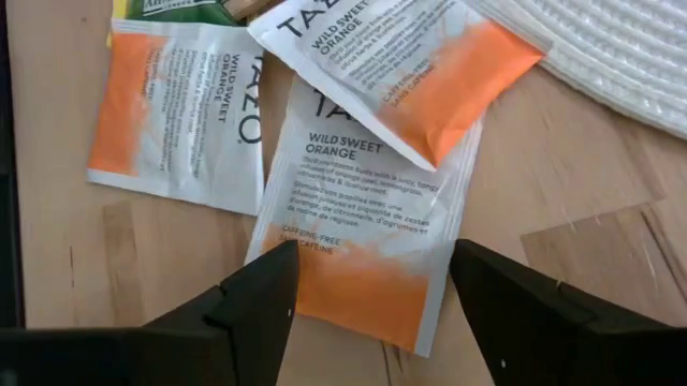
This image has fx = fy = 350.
The point at (x=630, y=247) has a depth from the camera of 8.5 cm.
The point at (x=483, y=171) appears at a camera distance of 9.2 cm.
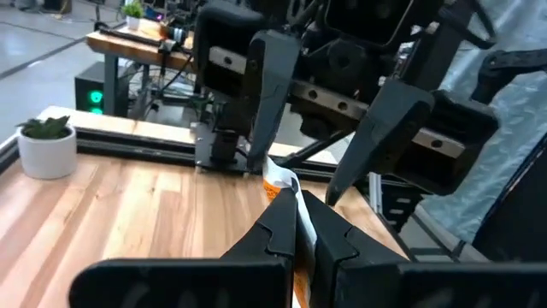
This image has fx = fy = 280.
The point at (x=139, y=146) has a depth from the camera of 59.4 cm.
The point at (x=341, y=44) appears at a camera distance of 16.2 cm.
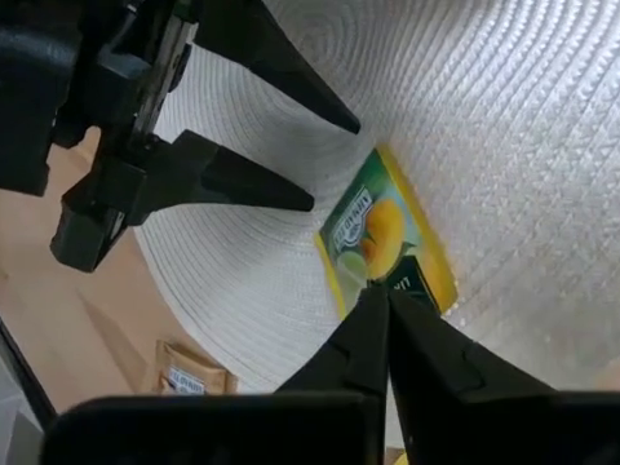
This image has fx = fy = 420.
The point at (x=280, y=138) has a depth from the camera of 22.6 cm.
The point at (x=38, y=84) appears at a camera distance of 12.2 cm.
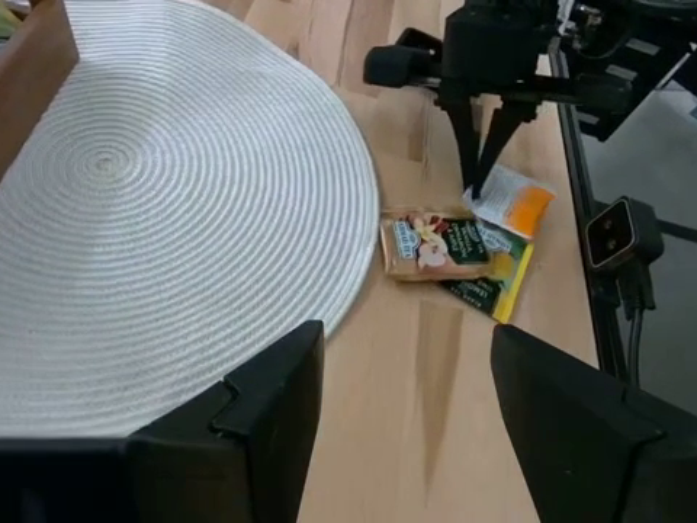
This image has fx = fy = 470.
The point at (x=386, y=311) has a depth from the camera of 30.1 cm.
The point at (x=469, y=233) appears at a camera distance of 33.6 cm.
